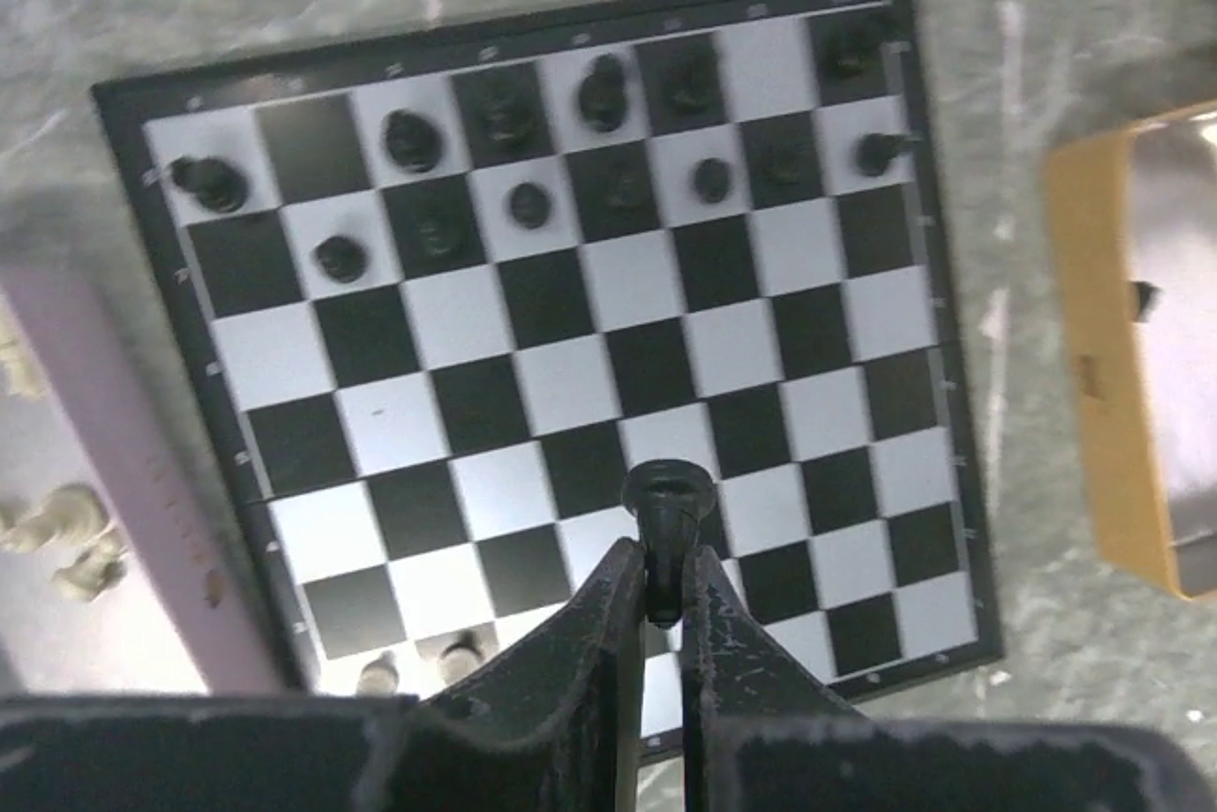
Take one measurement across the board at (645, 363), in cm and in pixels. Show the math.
Actual size ≈ 27.8 cm
Edge pixels: (209, 427), (955, 318)
Size in pixels = √((955 − 209)² + (427 − 318)²) = 754 px
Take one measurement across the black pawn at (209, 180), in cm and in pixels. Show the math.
Actual size ≈ 2.4 cm
Edge pixels: (180, 158), (243, 206)
Size in pixels = √((243 − 180)² + (206 − 158)²) = 79 px
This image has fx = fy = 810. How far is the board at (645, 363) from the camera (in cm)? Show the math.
Depth = focal length × actual size ÷ size in pixels = 810 × 27.8 ÷ 754 = 29.9 cm
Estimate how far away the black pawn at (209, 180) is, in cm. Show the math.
Depth = focal length × actual size ÷ size in pixels = 810 × 2.4 ÷ 79 = 24.6 cm
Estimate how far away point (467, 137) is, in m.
0.28
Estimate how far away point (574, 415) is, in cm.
30.0
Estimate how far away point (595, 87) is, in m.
0.28
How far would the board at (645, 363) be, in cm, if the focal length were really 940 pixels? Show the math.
Depth = focal length × actual size ÷ size in pixels = 940 × 27.8 ÷ 754 = 34.7 cm
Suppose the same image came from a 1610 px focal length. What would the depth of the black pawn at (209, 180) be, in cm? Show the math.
Depth = focal length × actual size ÷ size in pixels = 1610 × 2.4 ÷ 79 = 48.9 cm
